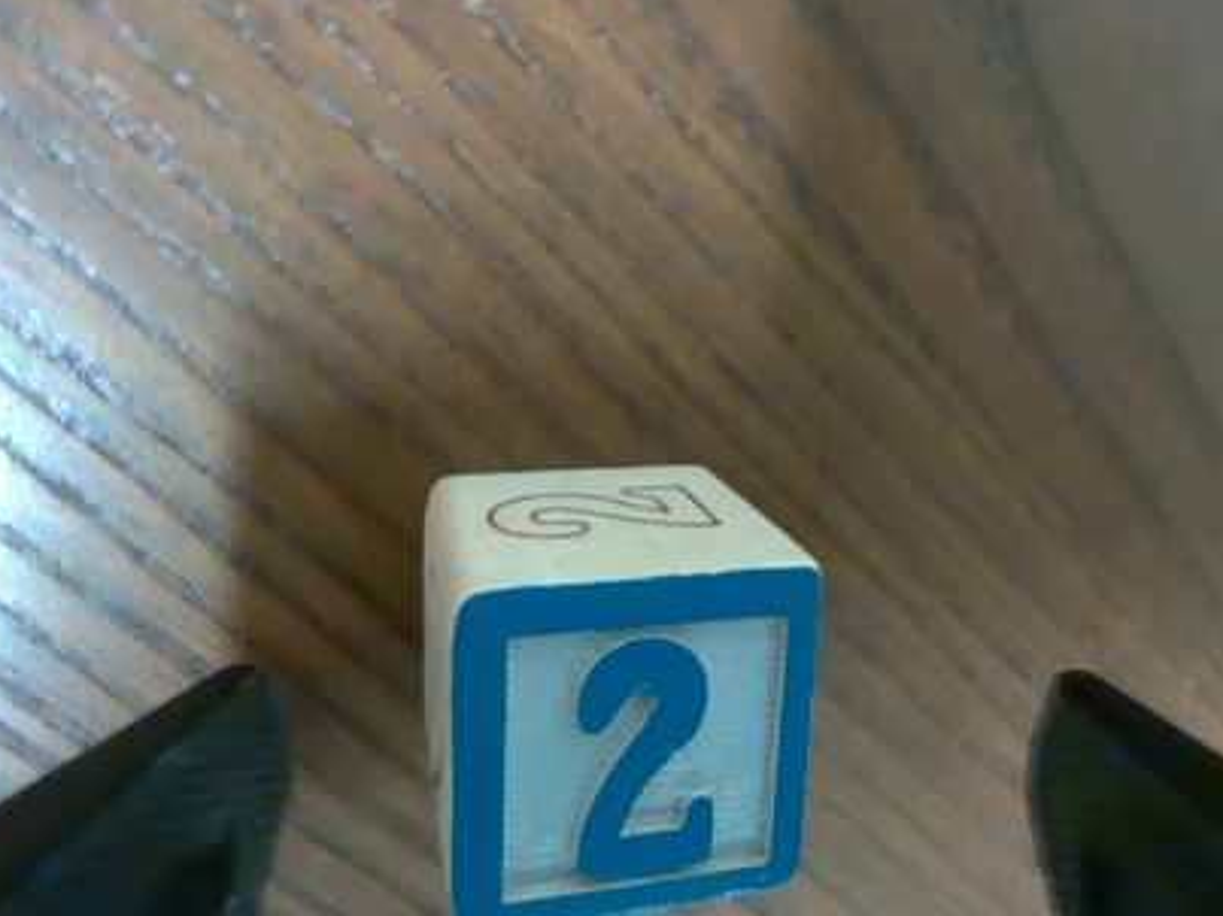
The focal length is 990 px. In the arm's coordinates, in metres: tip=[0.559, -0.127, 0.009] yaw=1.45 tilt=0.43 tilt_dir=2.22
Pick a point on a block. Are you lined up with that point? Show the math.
Block: at (620, 586)
Going straight down, the gripper lands at: (641, 720)
Offset right in the image ≈ -0.007 m
Offset up in the image ≈ 0.020 m
Image right, in the arm's axes = (cos(yaw), sin(yaw)) = (cos(1.45), sin(1.45)) = (0.121, 0.993)
Image up, in the arm's axes = (-sin(yaw), cos(yaw)) = (-0.993, 0.121)
Move = offset right * image right + offset up * image up = -0.007 * (0.121, 0.993) + 0.020 * (-0.993, 0.121) = (-0.021, -0.005) m
New position = tip + move = (0.559, -0.127) + (-0.021, -0.005) = (0.538, -0.132) m
Length of the move = sqrt((-0.021)^2 + (-0.005)^2) = 0.022 m
Lined up (within 0.02 m)? 0.022 >= 0.02, so no
